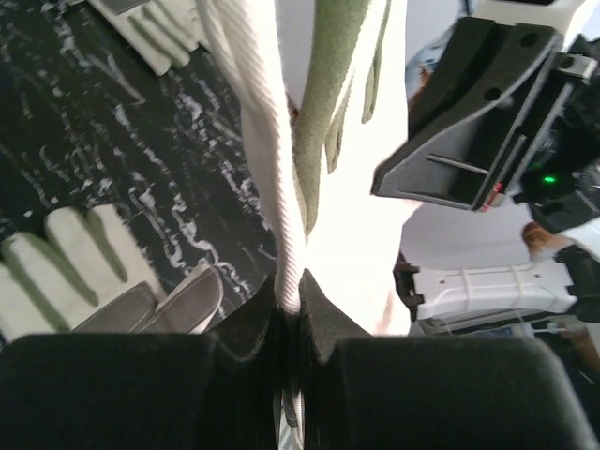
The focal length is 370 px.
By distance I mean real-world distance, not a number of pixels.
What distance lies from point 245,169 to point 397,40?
0.451 meters

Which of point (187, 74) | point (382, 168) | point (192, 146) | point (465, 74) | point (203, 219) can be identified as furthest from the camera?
point (187, 74)

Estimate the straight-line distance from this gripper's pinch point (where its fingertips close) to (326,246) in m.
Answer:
0.020

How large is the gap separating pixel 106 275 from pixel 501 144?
1.114 ft

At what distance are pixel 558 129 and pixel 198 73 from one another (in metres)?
0.494

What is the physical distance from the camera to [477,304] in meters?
0.491

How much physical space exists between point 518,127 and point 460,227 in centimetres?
61.8

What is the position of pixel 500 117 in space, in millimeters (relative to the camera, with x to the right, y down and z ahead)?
(116, -62, 203)

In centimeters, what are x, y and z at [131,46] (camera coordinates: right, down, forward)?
(-21.7, -24.5, 49.0)

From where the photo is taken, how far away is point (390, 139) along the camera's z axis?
0.572 feet

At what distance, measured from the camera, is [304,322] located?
0.091 metres

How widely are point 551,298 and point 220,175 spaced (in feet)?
1.543

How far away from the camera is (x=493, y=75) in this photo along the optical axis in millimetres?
191

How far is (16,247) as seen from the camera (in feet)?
0.969

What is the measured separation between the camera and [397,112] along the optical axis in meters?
0.167

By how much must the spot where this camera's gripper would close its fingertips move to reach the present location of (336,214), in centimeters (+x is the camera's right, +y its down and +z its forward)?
(1.9, -2.5, 0.6)

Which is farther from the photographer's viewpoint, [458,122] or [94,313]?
[94,313]

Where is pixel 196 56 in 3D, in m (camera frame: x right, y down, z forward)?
(-0.155, -0.277, 0.589)

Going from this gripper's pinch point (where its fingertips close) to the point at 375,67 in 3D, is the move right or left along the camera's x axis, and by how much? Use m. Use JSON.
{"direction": "right", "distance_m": 0.032}

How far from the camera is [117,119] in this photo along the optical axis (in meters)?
0.431

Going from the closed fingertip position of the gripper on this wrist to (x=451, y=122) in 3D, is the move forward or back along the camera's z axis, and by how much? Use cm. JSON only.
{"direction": "forward", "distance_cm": 3.7}

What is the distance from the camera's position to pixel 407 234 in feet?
2.745

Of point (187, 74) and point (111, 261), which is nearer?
point (111, 261)

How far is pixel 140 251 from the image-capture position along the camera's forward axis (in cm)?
39.0

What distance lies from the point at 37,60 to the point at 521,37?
1.446 ft

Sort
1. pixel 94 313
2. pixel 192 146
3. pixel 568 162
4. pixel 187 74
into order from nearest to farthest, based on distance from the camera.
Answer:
pixel 568 162 → pixel 94 313 → pixel 192 146 → pixel 187 74

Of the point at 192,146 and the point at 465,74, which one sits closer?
the point at 465,74
